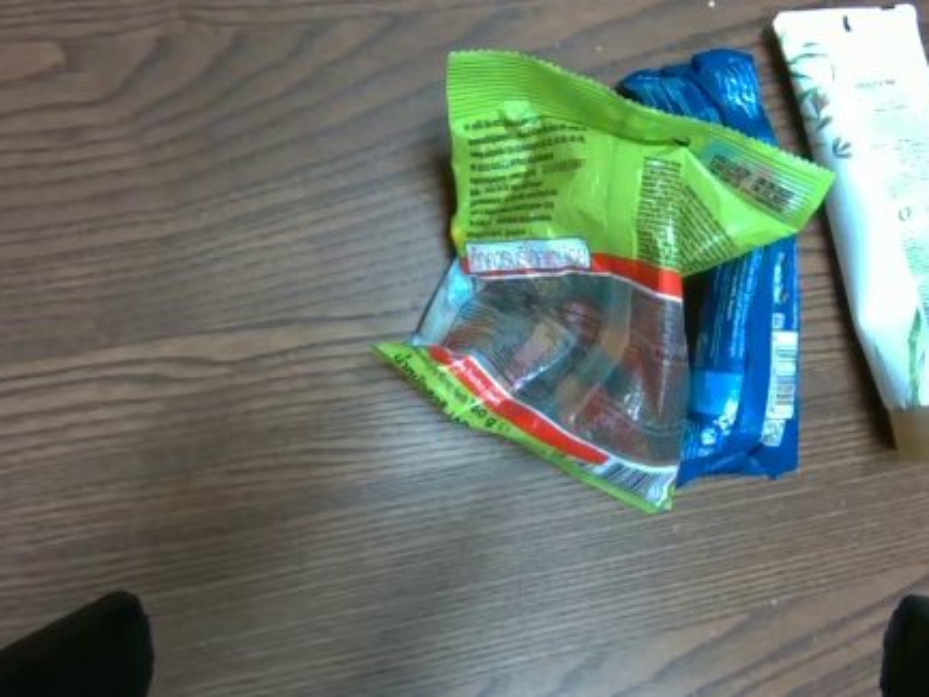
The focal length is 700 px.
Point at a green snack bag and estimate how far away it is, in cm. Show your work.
Pixel: (616, 194)
Endpoints: (489, 429), (646, 107)
Size in the image = √((646 − 489)² + (429 − 107)²) = 358 px
Physical size ≈ 12.9 cm
Depth = focal length × physical size ÷ size in the image = 700 × 12.9 ÷ 358 = 25.2 cm
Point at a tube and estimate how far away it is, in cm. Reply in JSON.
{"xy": [925, 324], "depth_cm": 29.6}
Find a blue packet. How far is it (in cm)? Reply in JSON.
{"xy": [745, 365], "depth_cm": 28.0}
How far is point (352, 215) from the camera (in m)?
0.290
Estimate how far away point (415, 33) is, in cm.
29.7
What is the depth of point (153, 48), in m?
0.278
